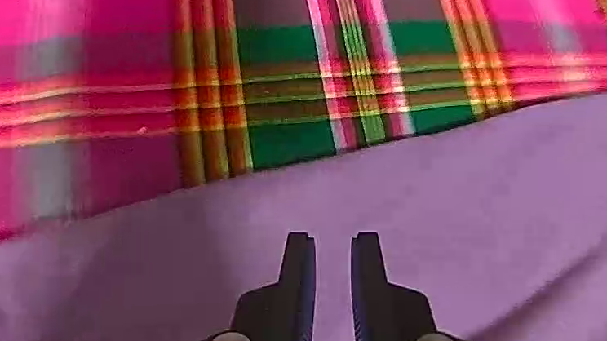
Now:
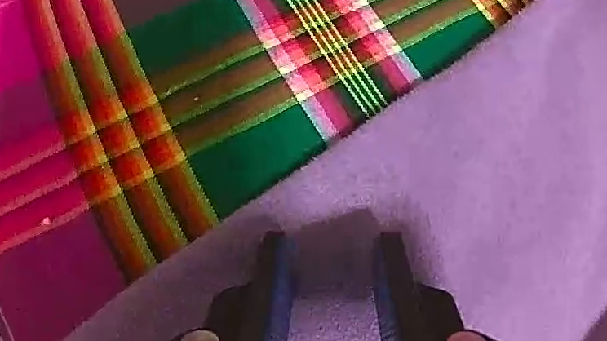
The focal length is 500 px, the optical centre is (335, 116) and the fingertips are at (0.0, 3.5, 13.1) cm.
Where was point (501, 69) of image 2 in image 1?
[466, 147]
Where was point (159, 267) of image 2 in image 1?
[206, 185]
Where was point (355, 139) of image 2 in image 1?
[356, 155]
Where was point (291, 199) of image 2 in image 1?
[303, 174]
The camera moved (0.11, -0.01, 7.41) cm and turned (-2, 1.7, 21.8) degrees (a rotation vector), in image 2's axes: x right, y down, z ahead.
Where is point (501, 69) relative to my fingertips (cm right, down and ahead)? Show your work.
Match in image 1: (466, 147)
Lens distortion: small
With the camera's turn undone = (466, 147) rotated by (2, -1.7, -21.8) degrees = (449, 82)
Parallax in x = 449 - 501 = -52 px
Pixels from centre = 449 - 335 = 114 px
Depth = (focal length * move right - pixels from centre * move ahead) / parallax = (500 * 0.11 - 114 * 7.41) / (-52) = (55 - 844.74) / (-52) = -789.74 / (-52) = 15.2 cm
Right of the camera: about 5.3 cm
Down from the camera: about -1.5 cm
From the fingertips = (right, down, depth) - fingertips = (5.3, -1.5, 15.2) - (0.0, 3.5, 13.1) = (5.3, -5.0, 2.1) cm
Between the fingers? no
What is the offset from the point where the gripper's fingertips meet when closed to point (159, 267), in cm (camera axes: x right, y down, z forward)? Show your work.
Match in image 1: (206, 185)
Lens distortion: too large to triangulate
Depth by eye: about 11.5 cm
Right of the camera: about -4.4 cm
Down from the camera: about 3.7 cm
From the fingertips = (right, down, depth) - fingertips = (-4.4, 3.7, 11.5) - (0.0, 3.5, 13.1) = (-4.4, 0.2, -1.6) cm
Between the fingers? maybe
